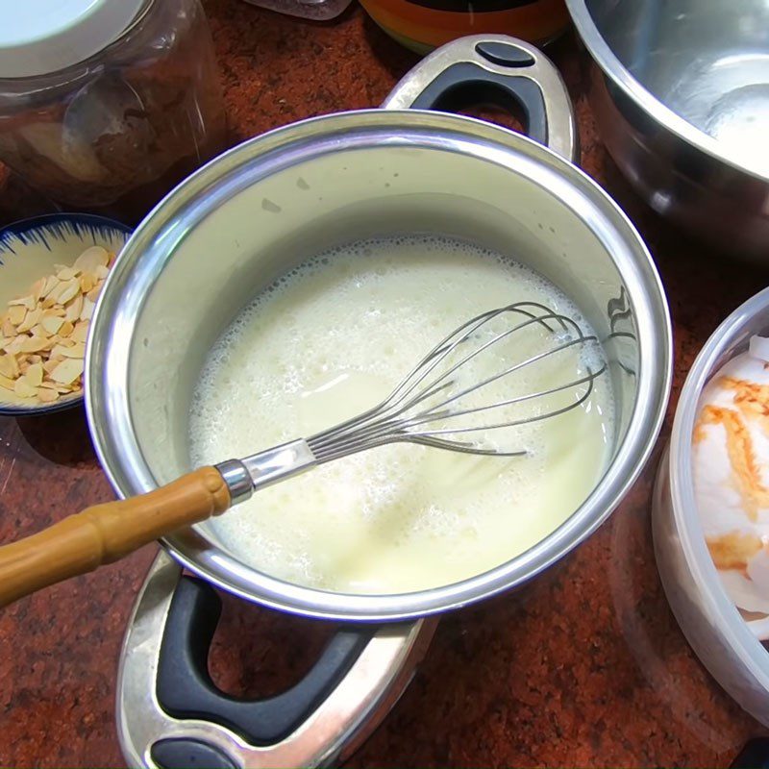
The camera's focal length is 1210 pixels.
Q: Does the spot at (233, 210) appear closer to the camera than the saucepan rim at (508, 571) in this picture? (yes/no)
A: No
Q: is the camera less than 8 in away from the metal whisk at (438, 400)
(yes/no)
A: No
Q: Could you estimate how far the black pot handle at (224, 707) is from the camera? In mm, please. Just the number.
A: 372
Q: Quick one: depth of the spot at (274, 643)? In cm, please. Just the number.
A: 46.3
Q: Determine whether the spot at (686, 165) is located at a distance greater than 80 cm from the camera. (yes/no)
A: No
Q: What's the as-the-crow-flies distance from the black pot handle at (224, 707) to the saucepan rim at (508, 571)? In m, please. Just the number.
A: 0.097
